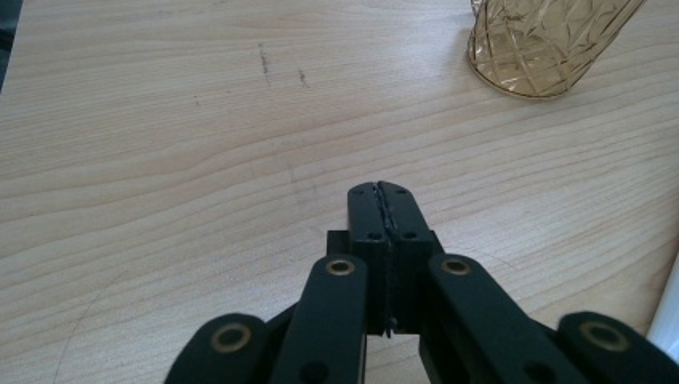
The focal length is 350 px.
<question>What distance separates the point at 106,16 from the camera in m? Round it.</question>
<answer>Approx. 0.24 m</answer>
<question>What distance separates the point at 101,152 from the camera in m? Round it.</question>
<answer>Approx. 0.18 m</answer>
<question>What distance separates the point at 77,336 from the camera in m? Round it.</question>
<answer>Approx. 0.14 m</answer>
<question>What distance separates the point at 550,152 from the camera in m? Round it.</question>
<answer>Approx. 0.19 m</answer>
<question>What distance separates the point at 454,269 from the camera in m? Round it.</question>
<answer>Approx. 0.07 m</answer>
